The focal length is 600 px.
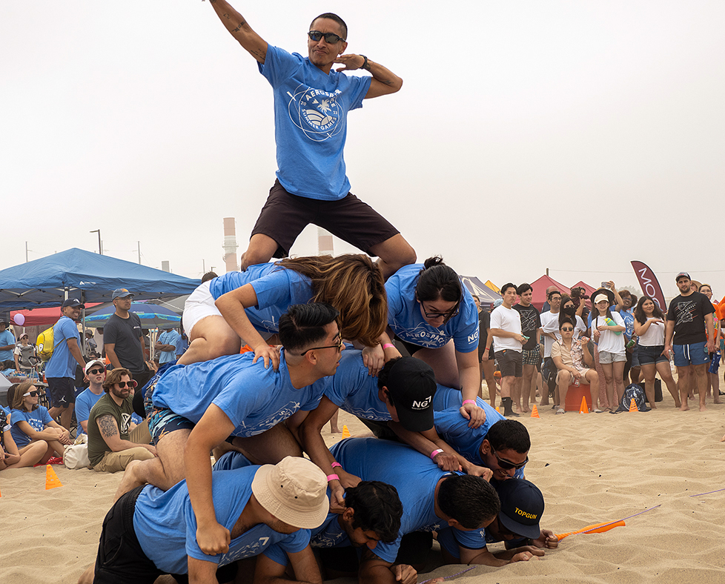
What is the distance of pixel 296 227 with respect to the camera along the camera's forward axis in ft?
11.0

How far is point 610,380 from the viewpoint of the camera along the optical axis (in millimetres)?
8438

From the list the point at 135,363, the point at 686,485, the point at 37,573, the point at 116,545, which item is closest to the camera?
the point at 116,545

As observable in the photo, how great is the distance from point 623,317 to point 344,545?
6.82m

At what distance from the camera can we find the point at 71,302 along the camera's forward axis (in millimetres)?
8359

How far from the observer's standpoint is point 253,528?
2324 mm

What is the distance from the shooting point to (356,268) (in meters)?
2.74

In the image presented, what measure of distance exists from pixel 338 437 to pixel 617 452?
305 centimetres

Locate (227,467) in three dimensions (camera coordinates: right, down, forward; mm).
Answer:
(-696, 902, 3080)

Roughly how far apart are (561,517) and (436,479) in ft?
4.35

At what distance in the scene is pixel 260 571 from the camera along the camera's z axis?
2473 millimetres

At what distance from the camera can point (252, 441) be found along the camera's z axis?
2.80m

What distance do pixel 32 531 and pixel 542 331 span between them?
6.91 meters

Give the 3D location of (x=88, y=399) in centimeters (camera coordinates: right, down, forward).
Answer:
(-308, 121, 672)

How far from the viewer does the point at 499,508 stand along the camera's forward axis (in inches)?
103

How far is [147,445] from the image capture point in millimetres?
5898

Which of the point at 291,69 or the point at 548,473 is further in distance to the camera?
the point at 548,473

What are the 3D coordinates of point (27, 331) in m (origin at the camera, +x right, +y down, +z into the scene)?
(-13.15, 1.56, 23.52)

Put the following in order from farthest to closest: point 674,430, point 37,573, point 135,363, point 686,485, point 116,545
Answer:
point 135,363 → point 674,430 → point 686,485 → point 37,573 → point 116,545

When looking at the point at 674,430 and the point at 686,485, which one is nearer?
the point at 686,485

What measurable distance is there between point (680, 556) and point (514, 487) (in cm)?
80

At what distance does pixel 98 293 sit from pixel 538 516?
10.6 metres
